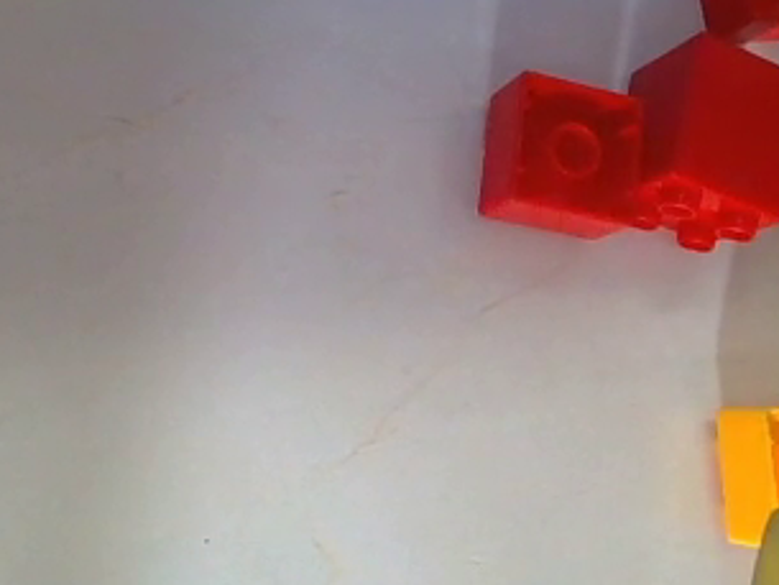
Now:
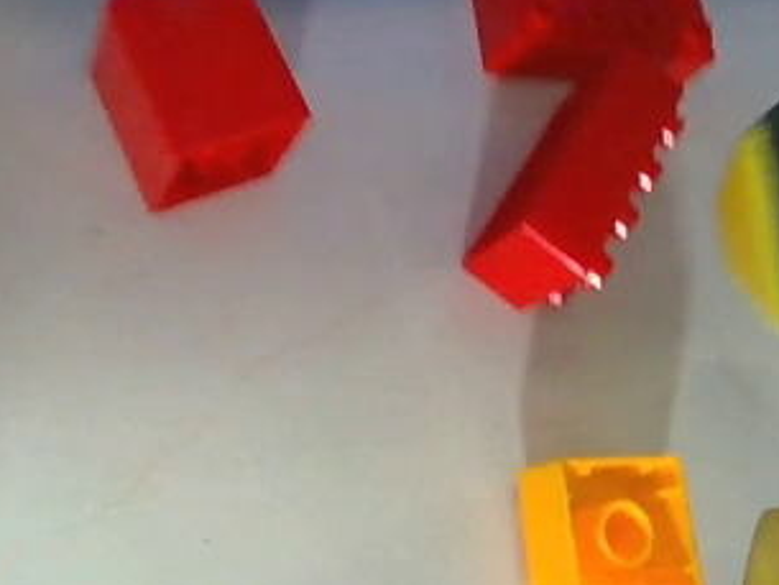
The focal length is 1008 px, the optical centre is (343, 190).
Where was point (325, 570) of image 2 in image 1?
[546, 498]
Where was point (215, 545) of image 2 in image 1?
[451, 476]
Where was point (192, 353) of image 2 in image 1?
[425, 304]
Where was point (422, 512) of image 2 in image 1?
[629, 445]
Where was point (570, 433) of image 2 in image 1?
[763, 371]
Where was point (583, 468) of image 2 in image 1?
out of view
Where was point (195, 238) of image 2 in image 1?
[423, 195]
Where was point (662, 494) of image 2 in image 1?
out of view
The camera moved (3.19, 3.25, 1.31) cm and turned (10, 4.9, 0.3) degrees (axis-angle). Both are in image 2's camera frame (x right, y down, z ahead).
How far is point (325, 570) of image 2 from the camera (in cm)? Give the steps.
Same point in image 1: (546, 498)
Lens distortion: small
With the camera's turn undone = (546, 498) rotated by (-10, -4.9, -0.3) degrees = (471, 696)
Parallax in x = 471 − 325 = 146 px
Pixels from centre = 471 − 343 = 128 px
Depth = (focal length × move right − pixels from centre × move ahead) / parallax = (1008 × 3.19 − 128 × 1.31) / 146 = (3215.52 − 167.68) / 146 = 3047.84 / 146 = 20.9 cm
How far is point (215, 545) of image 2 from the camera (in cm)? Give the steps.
Same point in image 1: (451, 476)
Lens distortion: small
With the camera's turn undone = (451, 476) rotated by (-10, -4.9, -0.3) degrees = (371, 676)
Parallax in x = 371 − 215 = 156 px
Pixels from centre = 371 − 343 = 28 px
Depth = (focal length × move right − pixels from centre × move ahead) / parallax = (1008 × 3.19 − 28 × 1.31) / 156 = (3215.52 − 36.68) / 156 = 3178.84 / 156 = 20.4 cm
